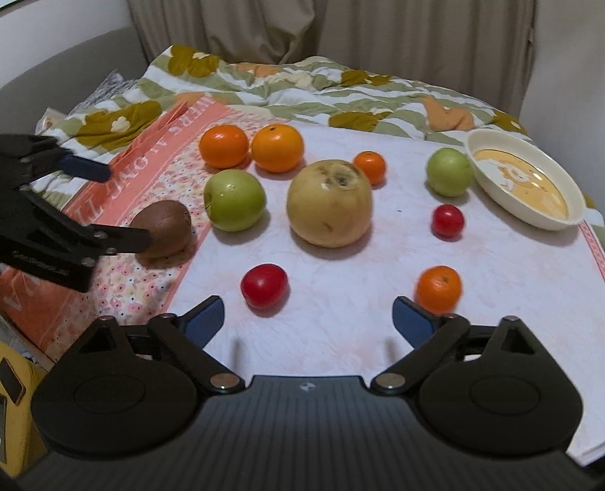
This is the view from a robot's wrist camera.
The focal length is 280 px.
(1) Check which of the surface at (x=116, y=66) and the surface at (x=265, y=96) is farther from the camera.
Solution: The surface at (x=116, y=66)
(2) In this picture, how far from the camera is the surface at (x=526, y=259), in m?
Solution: 0.220 metres
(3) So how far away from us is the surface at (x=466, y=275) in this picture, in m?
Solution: 0.212 metres
